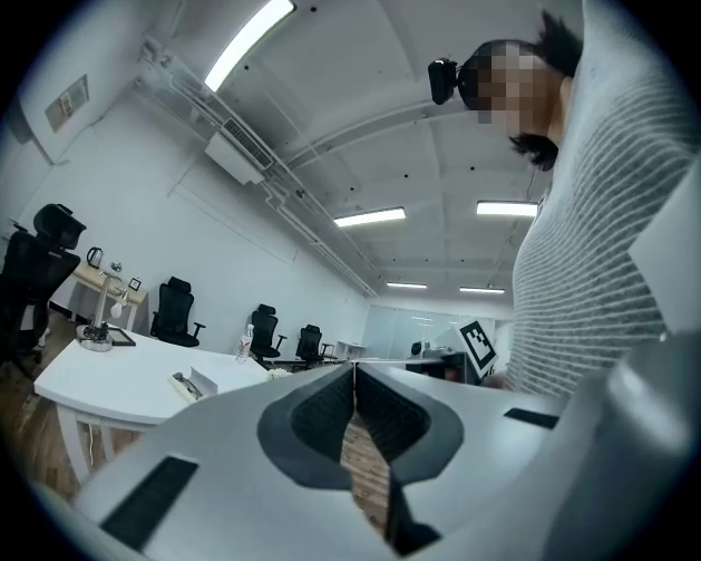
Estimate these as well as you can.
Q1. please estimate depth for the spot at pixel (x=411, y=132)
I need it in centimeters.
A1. Approximately 175cm.

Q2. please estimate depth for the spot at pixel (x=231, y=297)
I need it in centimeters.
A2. Approximately 251cm.

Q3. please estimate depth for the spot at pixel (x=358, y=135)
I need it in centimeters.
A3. Approximately 186cm.

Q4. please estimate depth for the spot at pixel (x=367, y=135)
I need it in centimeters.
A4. Approximately 180cm.

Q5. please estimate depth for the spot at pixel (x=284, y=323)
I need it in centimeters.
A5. Approximately 351cm.

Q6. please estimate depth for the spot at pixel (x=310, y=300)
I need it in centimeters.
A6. Approximately 415cm.

